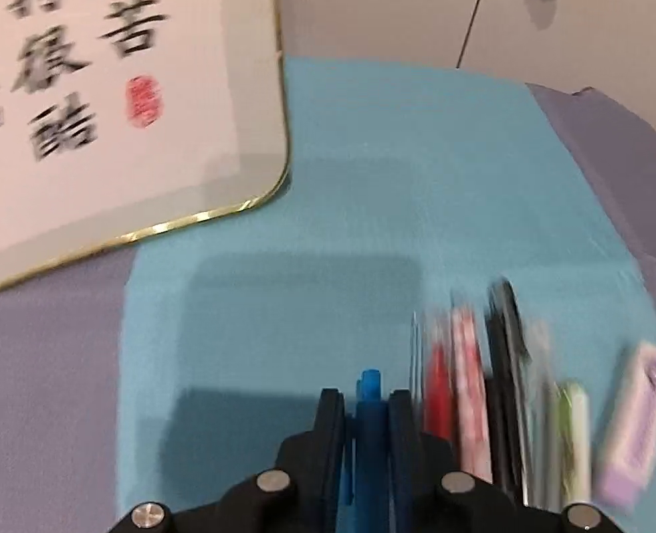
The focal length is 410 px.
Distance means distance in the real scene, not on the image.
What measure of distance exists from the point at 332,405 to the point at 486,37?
46.4 cm

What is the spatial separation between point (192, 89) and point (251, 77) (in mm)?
24

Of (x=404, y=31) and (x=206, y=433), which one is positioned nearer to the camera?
(x=206, y=433)

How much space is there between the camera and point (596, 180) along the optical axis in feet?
0.72

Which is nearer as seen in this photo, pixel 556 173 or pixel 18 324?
pixel 18 324

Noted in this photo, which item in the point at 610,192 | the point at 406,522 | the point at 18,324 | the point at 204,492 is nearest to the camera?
the point at 406,522

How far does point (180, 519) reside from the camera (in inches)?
2.77

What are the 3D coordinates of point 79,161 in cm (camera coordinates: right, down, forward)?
(-10.2, -4.4, 14.2)

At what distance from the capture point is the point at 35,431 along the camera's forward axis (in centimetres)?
11.8

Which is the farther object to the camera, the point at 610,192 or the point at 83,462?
the point at 610,192

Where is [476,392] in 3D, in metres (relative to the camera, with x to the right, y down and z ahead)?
(0.051, 0.043, 0.130)

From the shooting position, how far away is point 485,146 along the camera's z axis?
8.83 inches

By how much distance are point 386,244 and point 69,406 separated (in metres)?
0.15

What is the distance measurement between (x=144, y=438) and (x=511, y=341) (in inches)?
5.48

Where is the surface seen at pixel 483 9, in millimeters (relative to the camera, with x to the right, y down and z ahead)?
(165, -296, 373)

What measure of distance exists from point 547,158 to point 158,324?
23.6 cm

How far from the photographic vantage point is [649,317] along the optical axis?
0.531ft

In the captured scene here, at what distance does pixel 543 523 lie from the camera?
0.06m

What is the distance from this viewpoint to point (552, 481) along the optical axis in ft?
0.37

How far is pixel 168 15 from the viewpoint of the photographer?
0.13 meters

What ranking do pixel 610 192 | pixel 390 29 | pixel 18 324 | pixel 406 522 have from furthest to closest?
1. pixel 390 29
2. pixel 610 192
3. pixel 18 324
4. pixel 406 522

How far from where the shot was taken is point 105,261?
162mm

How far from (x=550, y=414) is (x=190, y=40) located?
0.650ft
